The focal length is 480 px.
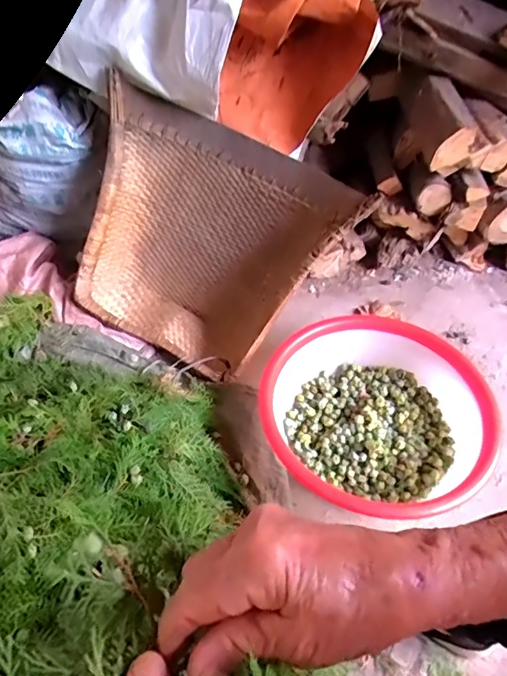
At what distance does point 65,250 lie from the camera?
43.49 inches

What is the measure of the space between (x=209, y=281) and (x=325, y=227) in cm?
28.0

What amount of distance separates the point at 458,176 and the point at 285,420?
1.942 ft

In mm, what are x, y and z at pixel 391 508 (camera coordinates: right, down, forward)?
(179, 221, 622)

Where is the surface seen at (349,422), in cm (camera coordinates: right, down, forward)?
(15.9, 13.9, 79.4)

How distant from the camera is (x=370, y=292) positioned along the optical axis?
104.1cm

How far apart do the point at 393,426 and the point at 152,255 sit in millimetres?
560

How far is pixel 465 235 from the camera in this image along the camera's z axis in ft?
3.38

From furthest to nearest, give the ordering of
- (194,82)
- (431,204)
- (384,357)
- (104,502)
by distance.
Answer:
(431,204) → (384,357) → (194,82) → (104,502)

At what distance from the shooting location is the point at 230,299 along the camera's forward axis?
938 millimetres

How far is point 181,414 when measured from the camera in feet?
2.52

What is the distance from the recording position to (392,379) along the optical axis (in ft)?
2.81

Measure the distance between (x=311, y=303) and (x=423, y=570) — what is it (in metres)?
0.84

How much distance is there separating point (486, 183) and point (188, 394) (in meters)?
0.72

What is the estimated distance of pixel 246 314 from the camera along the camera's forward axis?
3.014ft

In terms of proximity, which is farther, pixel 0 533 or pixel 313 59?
pixel 313 59

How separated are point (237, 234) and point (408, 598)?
76.6 cm

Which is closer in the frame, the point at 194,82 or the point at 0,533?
the point at 0,533

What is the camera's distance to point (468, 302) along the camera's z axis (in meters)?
1.02

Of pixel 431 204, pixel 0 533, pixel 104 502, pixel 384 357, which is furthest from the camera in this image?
pixel 431 204

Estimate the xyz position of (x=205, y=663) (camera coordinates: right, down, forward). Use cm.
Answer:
(-2.1, 14.0, 20.6)

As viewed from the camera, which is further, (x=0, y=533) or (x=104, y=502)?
(x=104, y=502)

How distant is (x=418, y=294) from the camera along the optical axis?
102.5 centimetres
